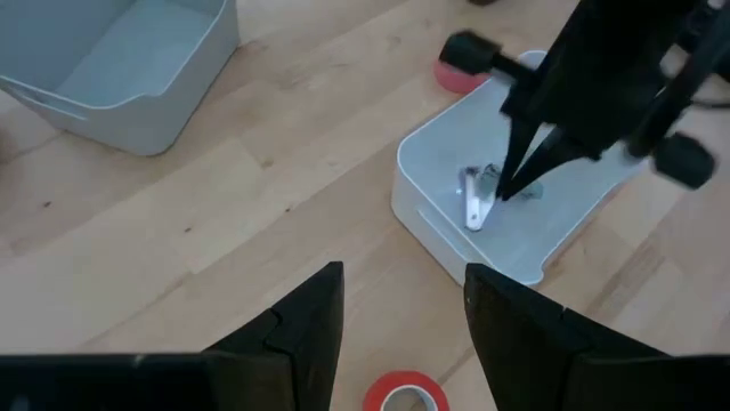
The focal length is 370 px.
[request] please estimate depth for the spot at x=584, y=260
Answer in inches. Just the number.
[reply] 13.7
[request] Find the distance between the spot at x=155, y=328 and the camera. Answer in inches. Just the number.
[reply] 11.0
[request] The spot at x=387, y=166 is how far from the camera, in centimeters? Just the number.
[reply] 36.1
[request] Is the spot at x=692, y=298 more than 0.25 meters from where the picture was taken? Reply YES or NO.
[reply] YES.
